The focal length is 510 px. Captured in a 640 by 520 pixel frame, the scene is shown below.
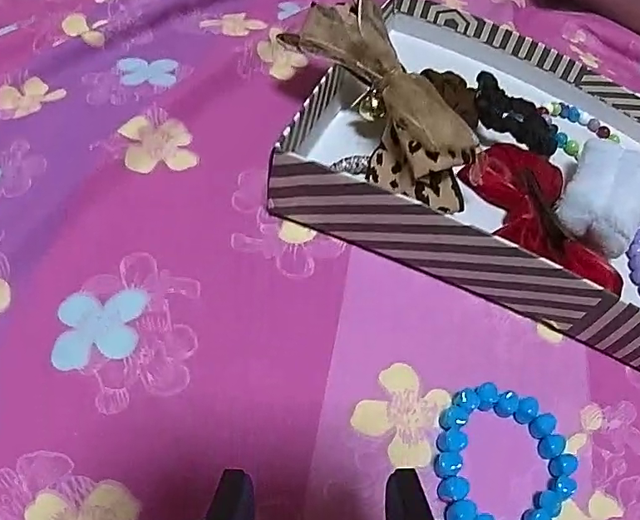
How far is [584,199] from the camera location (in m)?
0.231

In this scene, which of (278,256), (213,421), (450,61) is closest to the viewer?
(213,421)

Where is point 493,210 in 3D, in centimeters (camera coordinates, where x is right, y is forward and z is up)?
(8.9, 25.5, 2.8)

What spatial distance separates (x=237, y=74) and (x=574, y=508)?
28.0 centimetres

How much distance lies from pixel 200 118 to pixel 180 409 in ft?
0.527

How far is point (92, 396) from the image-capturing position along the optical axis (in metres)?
0.166

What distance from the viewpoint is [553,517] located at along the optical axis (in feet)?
0.530

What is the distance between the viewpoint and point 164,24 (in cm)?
32.6

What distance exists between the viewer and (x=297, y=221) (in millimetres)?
227

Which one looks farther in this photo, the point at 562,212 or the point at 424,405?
the point at 562,212

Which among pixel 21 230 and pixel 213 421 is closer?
pixel 213 421

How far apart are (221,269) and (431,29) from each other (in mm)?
263

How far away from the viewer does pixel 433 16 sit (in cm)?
34.6

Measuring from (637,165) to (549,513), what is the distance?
19.8 centimetres

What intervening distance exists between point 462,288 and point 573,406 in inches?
2.83

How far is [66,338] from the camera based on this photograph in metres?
0.177

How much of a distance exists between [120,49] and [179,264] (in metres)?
0.189

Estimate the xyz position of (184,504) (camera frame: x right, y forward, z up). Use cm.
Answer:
(-4.5, 14.8, -7.8)

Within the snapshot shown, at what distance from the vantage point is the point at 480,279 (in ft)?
0.691

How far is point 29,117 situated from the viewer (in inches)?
9.94

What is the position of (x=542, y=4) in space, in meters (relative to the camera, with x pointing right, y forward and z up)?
(0.249, 0.498, 0.305)

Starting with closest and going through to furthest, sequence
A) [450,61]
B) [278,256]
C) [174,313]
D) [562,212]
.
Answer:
[174,313], [278,256], [562,212], [450,61]

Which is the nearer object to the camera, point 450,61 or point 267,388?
point 267,388
